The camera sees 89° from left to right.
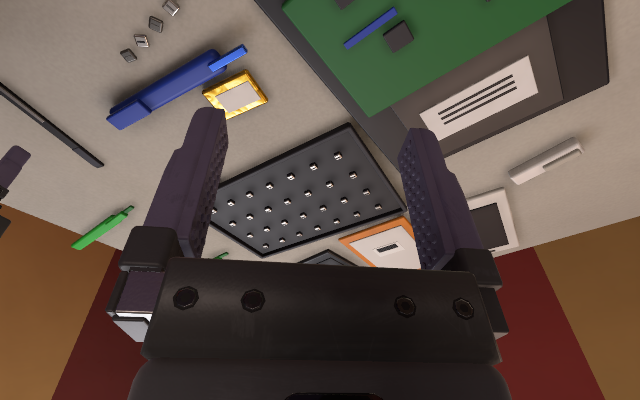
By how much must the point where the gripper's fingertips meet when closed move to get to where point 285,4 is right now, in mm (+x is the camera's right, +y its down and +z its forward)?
(-33, -166, 191)

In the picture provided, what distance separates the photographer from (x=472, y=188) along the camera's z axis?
56.9cm

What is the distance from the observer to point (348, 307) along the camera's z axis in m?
0.067

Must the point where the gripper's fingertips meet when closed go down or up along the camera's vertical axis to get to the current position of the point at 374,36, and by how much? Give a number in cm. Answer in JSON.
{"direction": "up", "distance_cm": 14.7}

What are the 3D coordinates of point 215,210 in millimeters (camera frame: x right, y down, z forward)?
(-188, 19, 588)

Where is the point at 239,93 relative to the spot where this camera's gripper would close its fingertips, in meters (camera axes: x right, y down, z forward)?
(-0.099, -0.106, 0.276)

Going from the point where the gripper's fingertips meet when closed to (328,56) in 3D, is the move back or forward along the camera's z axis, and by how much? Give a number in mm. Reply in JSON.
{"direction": "forward", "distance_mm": 232}

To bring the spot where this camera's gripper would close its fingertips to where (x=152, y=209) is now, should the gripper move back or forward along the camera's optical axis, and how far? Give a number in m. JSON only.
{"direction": "back", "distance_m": 0.041}

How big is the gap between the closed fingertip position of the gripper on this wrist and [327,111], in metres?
0.325

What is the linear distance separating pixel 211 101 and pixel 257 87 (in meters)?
0.064

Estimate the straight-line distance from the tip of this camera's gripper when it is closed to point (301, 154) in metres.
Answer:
0.370

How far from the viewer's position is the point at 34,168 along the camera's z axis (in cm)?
52.0

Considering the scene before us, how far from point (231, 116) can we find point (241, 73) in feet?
0.217

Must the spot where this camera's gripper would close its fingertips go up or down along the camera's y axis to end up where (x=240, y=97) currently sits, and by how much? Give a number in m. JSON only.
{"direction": "up", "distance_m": 0.103}

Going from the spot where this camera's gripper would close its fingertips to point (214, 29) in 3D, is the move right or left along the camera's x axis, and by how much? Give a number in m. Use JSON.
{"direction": "left", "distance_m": 0.113}

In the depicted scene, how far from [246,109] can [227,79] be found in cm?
4.5

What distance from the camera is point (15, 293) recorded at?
1338 mm

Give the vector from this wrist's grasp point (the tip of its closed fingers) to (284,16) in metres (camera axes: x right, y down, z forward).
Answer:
(-0.036, -0.164, 0.209)

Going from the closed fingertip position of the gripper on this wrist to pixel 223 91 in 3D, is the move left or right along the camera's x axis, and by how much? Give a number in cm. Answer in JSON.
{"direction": "left", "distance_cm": 11.9}

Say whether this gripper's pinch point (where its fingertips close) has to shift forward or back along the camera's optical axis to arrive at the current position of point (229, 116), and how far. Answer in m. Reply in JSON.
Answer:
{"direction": "forward", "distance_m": 0.307}
